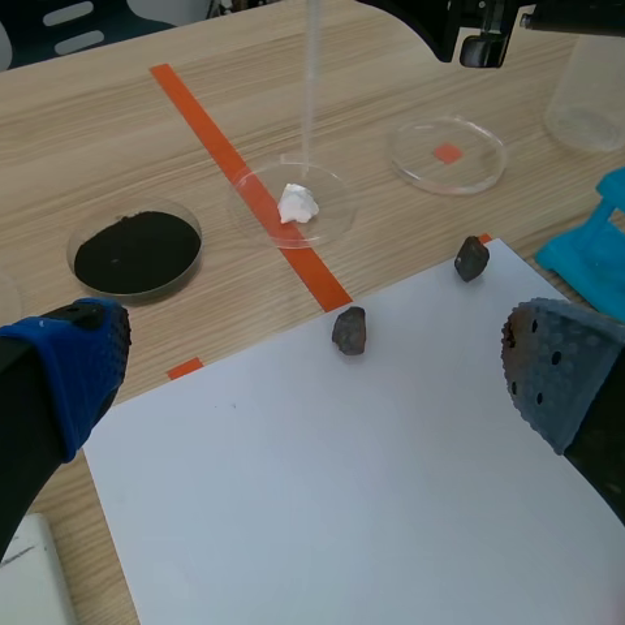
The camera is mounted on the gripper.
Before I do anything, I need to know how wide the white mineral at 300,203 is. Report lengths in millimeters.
Close to 28 millimeters.
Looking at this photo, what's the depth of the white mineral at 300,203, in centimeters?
The camera is 35.6 centimeters from the white mineral at 300,203.
